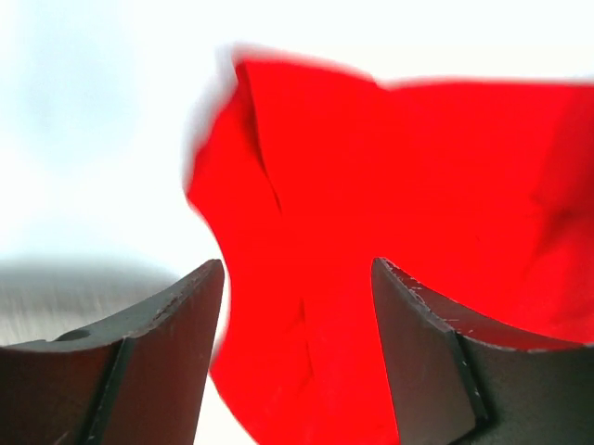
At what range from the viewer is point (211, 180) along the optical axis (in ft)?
0.73

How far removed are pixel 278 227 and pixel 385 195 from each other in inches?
3.12

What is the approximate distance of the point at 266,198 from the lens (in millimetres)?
237

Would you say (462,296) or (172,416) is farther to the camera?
(462,296)

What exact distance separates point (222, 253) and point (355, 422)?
0.21 metres

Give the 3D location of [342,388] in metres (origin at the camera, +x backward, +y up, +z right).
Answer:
(-0.316, -0.147, 0.040)

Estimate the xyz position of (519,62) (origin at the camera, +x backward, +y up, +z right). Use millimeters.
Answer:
(-280, 122, 173)

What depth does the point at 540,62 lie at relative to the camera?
287 mm

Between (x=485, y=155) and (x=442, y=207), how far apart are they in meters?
0.05

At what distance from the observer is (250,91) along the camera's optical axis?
212 millimetres

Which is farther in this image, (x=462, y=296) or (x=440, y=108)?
(x=462, y=296)

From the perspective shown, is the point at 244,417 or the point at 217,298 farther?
the point at 244,417

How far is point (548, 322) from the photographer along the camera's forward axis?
39.2cm

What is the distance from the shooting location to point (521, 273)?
1.148ft

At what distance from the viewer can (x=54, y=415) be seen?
0.179ft

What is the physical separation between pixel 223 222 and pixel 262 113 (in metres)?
0.07

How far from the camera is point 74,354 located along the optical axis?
0.05 m

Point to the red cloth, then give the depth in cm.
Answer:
(418, 185), 26.8 cm
